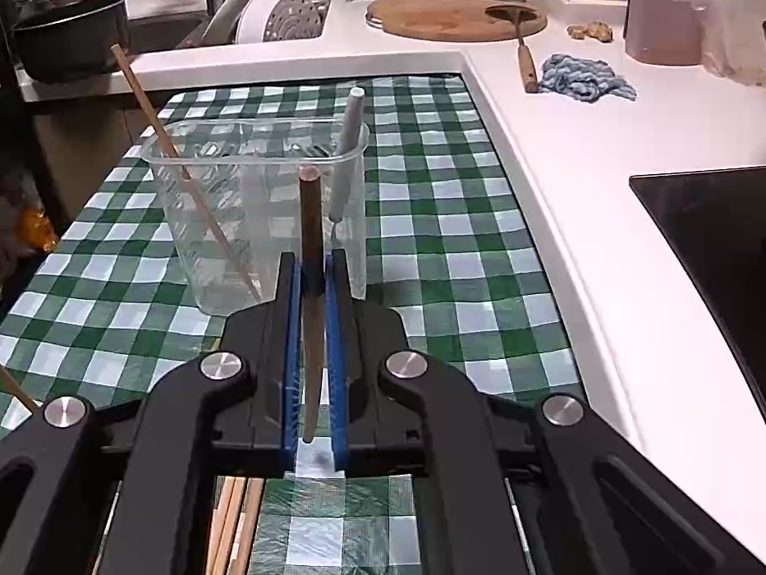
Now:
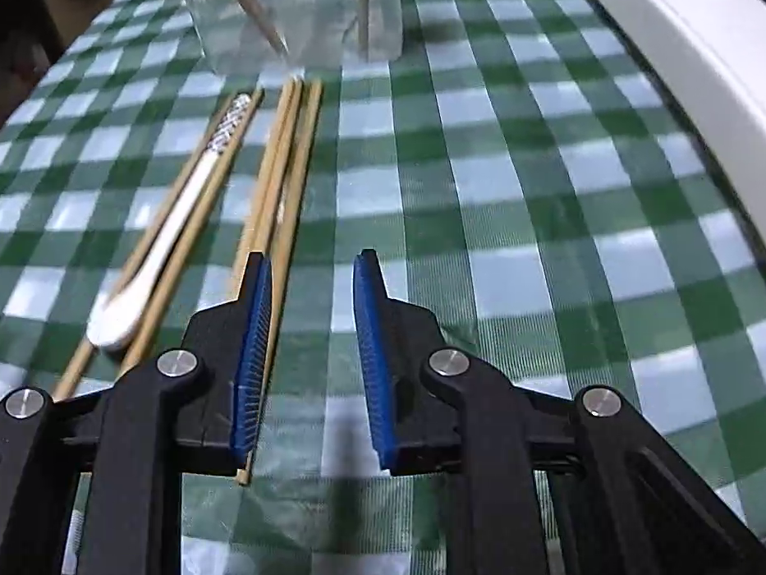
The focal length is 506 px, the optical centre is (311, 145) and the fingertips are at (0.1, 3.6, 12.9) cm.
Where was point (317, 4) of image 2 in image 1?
[290, 240]
